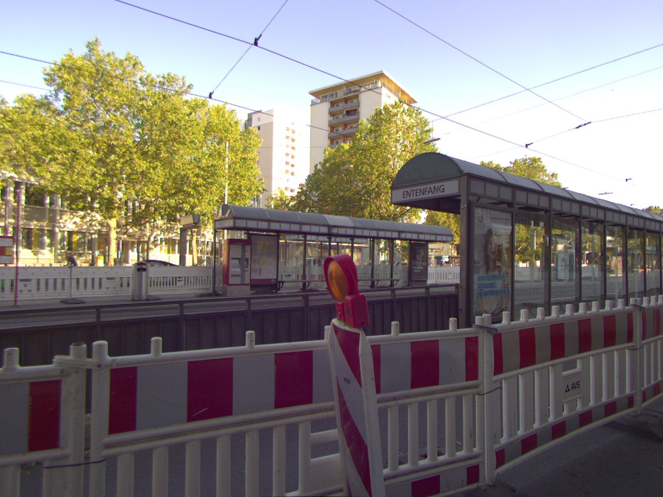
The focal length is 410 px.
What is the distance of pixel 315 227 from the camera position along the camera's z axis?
15272 mm

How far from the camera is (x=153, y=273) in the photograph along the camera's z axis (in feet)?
43.9

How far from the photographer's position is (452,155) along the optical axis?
701cm

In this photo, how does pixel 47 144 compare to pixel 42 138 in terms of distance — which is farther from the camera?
pixel 42 138

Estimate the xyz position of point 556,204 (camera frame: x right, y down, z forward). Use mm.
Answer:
(4547, -846, 8449)

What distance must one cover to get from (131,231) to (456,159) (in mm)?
40293

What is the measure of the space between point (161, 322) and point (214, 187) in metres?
26.1

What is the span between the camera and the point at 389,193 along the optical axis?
25.5 ft

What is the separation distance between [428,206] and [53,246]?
38782mm

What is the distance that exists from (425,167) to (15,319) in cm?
936

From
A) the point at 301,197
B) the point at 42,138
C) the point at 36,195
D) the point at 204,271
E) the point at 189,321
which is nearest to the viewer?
the point at 189,321

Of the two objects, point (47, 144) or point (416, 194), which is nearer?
point (416, 194)

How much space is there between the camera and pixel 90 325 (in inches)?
324

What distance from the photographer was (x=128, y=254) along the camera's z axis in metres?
42.9

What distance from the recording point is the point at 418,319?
5824 mm

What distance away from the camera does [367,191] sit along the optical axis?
160ft

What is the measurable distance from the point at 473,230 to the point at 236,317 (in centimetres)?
586

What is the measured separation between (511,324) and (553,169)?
70.0 metres

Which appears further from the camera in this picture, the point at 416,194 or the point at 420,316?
the point at 416,194

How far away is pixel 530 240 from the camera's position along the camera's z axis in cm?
795

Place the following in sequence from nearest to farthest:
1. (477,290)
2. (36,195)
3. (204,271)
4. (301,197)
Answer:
(477,290) < (204,271) < (36,195) < (301,197)

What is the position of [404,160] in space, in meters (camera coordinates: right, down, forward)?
(1.31, -1.51, 7.36)

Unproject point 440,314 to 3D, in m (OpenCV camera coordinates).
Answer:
(1.62, 0.94, 6.17)
